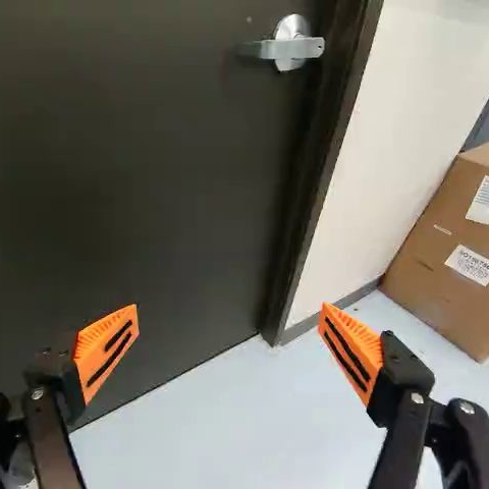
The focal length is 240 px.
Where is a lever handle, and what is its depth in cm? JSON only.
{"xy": [286, 46], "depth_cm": 36.5}
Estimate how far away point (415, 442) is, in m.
0.09
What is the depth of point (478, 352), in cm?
98.5
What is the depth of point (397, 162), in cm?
69.8
